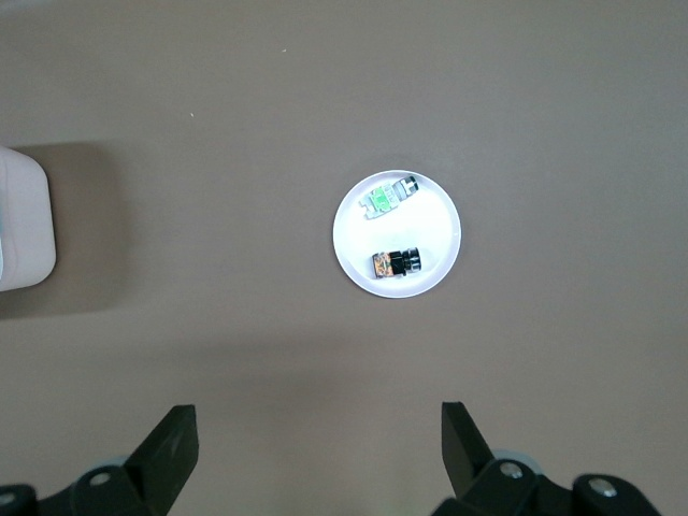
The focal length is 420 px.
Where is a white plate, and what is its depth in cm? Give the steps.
Location: (424, 223)
Edge pixels: (333, 233), (460, 233)
Size in pixels = 460 - 333 = 127 px
Real size ~ 18.4 cm
Depth = focal length * real size / size in pixels = 420 * 18.4 / 127 = 60.9 cm
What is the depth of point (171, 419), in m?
0.135
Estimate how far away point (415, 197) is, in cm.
61.0
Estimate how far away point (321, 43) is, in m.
0.613
